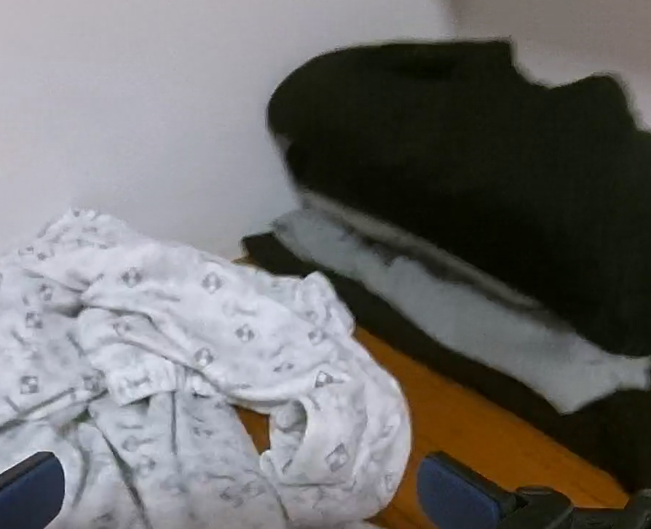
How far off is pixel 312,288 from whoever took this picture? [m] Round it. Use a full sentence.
The camera sees pixel 312,288 at a depth of 0.35 m.

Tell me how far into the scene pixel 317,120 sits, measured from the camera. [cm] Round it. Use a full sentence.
The estimated depth of pixel 317,120 from the camera is 41 cm.

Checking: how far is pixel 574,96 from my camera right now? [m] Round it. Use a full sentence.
Relative to the camera, pixel 574,96 sits at a depth of 0.41 m.

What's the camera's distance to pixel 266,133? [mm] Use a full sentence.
The camera is separated from pixel 266,133 by 453 mm.

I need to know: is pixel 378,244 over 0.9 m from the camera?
no

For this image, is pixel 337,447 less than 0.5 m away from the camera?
yes

